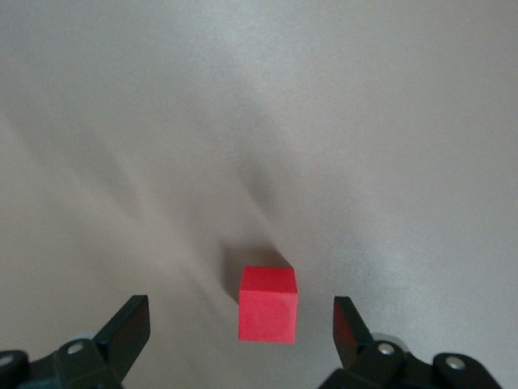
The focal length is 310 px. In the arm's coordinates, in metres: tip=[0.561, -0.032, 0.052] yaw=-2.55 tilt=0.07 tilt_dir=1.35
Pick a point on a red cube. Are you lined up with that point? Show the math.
Red cube: pixel (268, 304)
Going straight down, the gripper lands at: (243, 309)
Error right in the picture ≈ 0.014 m
Error up in the picture ≈ 0.004 m
Picture right, in the arm's axes = (cos(yaw), sin(yaw)) = (cos(-2.55), sin(-2.55)) = (-0.830, -0.558)
Picture up, in the arm's axes = (-sin(yaw), cos(yaw)) = (0.558, -0.830)
Move = error right * picture right + error up * picture up = 0.014 * (-0.830, -0.558) + 0.004 * (0.558, -0.830) = (-0.009, -0.011) m
Goal = tip + move = (0.561, -0.032) + (-0.009, -0.011) = (0.552, -0.043) m
Distance to move = sqrt((-0.009)^2 + (-0.011)^2) = 0.014 m
Lined up (within 0.02 m)? 0.014 < 0.02, so yes
